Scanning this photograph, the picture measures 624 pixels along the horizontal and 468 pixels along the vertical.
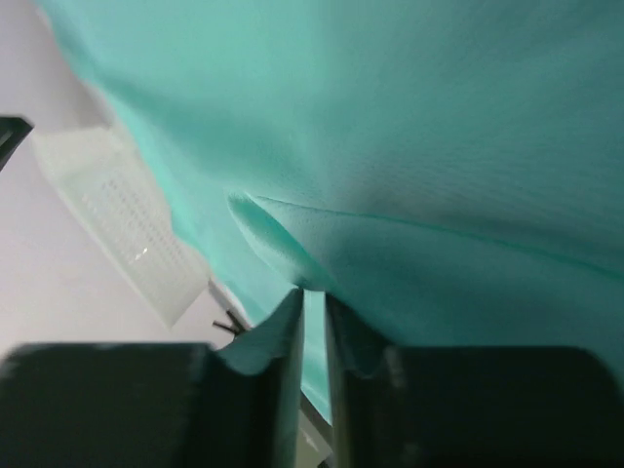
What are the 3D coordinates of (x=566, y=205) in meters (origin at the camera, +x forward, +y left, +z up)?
(0.070, -0.048, 0.005)

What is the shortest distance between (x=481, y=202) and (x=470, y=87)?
2.5cm

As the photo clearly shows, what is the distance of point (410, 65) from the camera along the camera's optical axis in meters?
0.08

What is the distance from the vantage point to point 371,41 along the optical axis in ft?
0.28

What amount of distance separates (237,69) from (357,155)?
0.07 metres

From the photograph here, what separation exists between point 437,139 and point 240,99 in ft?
0.31

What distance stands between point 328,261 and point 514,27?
0.09m

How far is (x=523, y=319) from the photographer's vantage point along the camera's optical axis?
0.293 feet

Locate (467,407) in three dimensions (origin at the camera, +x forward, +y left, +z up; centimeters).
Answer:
(3.3, -1.4, -1.6)

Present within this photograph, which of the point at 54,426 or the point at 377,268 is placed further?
the point at 377,268

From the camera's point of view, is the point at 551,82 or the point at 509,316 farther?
the point at 509,316

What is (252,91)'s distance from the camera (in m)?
0.14

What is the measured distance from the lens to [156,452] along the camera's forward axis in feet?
0.10

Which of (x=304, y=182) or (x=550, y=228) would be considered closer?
(x=550, y=228)

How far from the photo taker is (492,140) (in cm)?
7.6

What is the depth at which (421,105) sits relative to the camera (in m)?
0.08

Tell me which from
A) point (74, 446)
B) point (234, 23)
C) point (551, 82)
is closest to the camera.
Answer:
point (74, 446)

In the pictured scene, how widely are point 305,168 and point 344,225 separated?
0.03 meters

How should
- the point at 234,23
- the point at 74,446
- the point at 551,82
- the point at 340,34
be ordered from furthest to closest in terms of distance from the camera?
the point at 234,23, the point at 340,34, the point at 551,82, the point at 74,446

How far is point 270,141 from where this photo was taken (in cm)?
15.0

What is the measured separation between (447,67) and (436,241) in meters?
0.04

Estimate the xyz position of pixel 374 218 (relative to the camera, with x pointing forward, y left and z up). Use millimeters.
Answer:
(116, -19, 4)

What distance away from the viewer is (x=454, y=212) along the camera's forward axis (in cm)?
9.1
